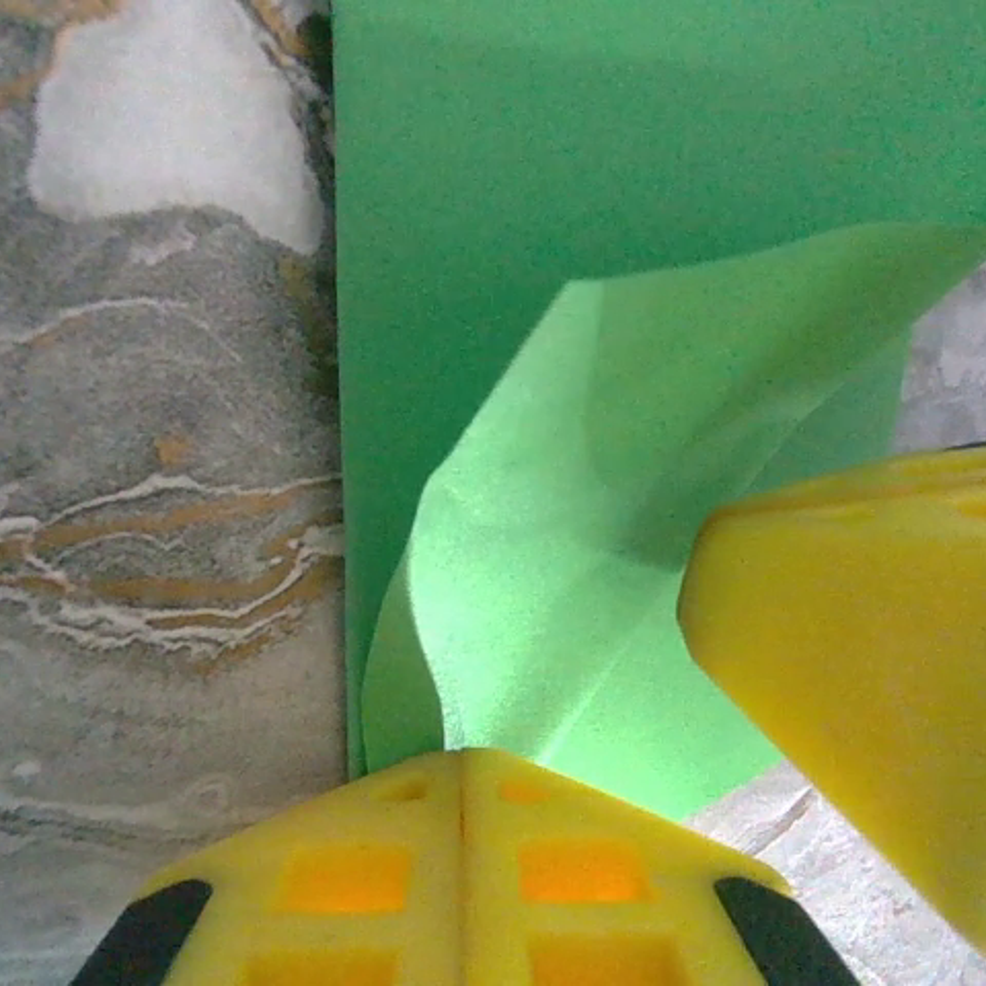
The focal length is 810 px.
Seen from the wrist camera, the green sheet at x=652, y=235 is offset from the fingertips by 0.021 m right.
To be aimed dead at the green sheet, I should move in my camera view up.
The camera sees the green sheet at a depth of 0.087 m.
